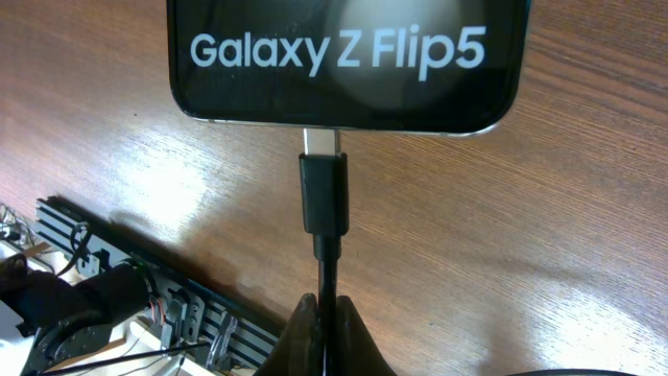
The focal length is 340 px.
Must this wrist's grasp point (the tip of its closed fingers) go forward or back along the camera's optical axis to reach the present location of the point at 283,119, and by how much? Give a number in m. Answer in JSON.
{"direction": "back", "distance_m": 0.028}

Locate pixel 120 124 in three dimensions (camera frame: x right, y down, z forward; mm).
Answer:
(-262, -77, 419)

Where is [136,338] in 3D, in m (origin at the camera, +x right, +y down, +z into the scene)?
(-0.245, 0.192, 0.423)

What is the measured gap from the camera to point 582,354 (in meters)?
0.289

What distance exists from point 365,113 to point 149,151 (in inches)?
16.44

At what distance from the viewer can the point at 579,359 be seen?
0.291m

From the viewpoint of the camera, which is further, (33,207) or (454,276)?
(33,207)

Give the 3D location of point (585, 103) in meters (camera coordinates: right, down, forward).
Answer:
(0.193, -0.063, 0.255)

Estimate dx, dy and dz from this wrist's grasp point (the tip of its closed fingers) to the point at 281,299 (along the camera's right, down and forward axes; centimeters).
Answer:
(-5.6, 9.3, 29.1)

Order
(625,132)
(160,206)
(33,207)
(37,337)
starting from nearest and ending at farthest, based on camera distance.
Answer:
(625,132)
(37,337)
(160,206)
(33,207)

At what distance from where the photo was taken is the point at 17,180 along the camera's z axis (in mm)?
514

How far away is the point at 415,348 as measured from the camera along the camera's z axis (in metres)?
0.341

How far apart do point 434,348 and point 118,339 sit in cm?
37.6

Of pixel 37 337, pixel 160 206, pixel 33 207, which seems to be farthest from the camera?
pixel 33 207

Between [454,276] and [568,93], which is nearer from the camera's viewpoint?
[568,93]

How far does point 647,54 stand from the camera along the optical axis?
0.238 m

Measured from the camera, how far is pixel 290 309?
0.385 m

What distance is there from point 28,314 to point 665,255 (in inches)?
20.26

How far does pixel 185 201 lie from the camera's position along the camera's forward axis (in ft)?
1.333

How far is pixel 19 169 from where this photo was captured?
0.507 m

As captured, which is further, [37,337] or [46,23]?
[46,23]

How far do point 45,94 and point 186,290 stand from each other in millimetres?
337

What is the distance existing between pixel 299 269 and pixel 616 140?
0.303 m

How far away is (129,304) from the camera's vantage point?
1.239 ft

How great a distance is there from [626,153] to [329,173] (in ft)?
0.926

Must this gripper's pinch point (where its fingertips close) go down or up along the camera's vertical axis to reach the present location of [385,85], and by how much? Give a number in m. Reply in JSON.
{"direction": "up", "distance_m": 0.053}

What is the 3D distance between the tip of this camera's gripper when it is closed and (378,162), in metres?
0.235
